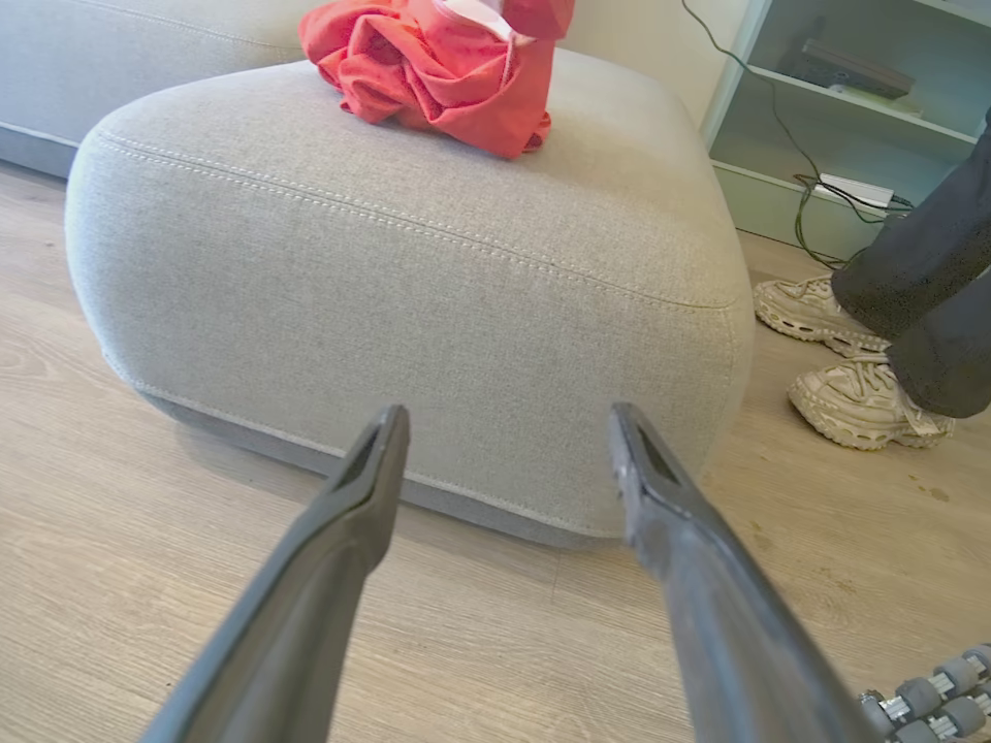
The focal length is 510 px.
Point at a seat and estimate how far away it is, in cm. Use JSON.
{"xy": [405, 280], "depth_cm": 34.8}
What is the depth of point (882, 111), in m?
1.23
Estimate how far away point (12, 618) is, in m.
0.39
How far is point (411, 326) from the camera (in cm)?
36.1
